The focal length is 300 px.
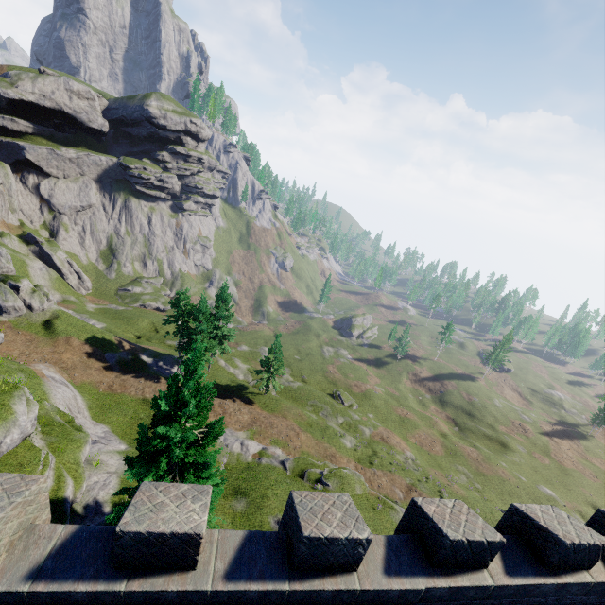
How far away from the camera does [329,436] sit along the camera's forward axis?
41250 millimetres

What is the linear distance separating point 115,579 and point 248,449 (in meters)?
29.5

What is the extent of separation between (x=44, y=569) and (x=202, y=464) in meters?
9.72

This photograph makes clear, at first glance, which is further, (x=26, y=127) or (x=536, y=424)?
(x=536, y=424)

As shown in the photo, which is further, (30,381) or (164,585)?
(30,381)

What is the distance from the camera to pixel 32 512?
5.35 m

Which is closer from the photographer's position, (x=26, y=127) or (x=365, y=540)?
(x=365, y=540)

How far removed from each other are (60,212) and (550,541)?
8281cm

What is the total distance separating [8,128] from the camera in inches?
2295

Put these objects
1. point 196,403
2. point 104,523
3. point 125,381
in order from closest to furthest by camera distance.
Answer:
point 196,403, point 104,523, point 125,381

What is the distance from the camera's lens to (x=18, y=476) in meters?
5.45

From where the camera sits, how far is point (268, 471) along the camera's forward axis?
90.0ft

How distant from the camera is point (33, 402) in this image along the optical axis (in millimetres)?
17250

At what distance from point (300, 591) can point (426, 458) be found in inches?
1978

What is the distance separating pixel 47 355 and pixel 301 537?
4083 cm

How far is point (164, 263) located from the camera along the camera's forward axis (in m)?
75.4

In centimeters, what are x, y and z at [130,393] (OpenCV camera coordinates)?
(-2001, 1064, 3528)

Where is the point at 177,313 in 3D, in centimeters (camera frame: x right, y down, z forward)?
(-1567, 136, 3784)

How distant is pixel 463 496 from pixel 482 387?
47.6 meters

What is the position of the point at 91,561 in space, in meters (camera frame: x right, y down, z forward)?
(-3.51, 4.29, 5.02)

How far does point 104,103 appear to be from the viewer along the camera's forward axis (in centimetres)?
6850

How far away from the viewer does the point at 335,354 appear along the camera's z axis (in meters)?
74.9

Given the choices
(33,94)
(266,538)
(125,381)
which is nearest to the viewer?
(266,538)
